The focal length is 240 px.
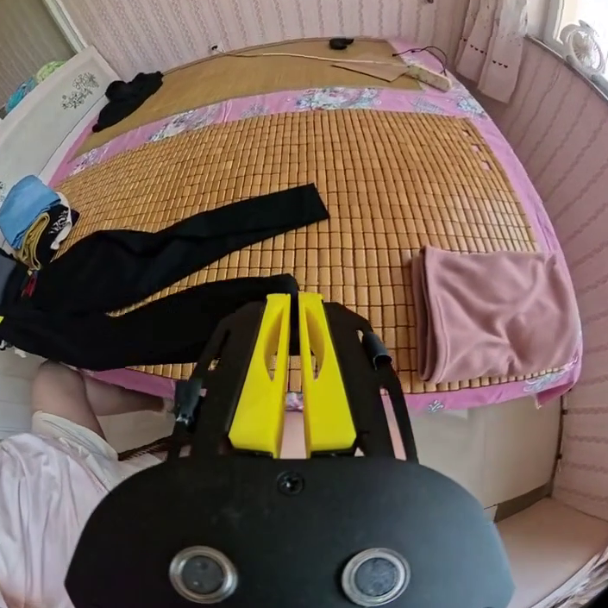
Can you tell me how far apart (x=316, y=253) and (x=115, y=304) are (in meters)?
0.463

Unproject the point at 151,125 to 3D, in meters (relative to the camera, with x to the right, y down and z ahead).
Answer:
(-0.652, -0.769, 0.737)

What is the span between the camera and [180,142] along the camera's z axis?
2.127 feet

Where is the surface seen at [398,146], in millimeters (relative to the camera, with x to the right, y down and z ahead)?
(264, -421, 545)

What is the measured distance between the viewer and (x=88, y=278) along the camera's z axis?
0.470 meters

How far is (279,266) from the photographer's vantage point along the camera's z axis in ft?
1.531

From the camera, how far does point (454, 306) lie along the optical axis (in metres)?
0.362

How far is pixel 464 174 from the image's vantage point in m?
0.503

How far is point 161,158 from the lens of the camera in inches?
24.96

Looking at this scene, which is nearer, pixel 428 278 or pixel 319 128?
pixel 428 278

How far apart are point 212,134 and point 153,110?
1.896 feet

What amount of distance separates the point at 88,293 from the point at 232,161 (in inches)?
20.46

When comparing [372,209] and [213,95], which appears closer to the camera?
[372,209]

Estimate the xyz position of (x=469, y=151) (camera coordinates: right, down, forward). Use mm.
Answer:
(494, -435, 529)

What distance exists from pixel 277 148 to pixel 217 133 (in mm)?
251

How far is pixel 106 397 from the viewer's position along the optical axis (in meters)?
0.580

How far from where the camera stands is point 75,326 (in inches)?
17.21

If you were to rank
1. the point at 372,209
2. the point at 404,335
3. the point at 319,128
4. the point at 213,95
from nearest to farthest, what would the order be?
the point at 404,335 < the point at 372,209 < the point at 319,128 < the point at 213,95

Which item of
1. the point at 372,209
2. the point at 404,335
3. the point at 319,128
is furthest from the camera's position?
the point at 319,128

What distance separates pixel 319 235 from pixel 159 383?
0.450 m

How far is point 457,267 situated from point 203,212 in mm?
552

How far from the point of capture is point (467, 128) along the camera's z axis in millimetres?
560

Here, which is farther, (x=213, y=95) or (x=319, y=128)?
(x=213, y=95)
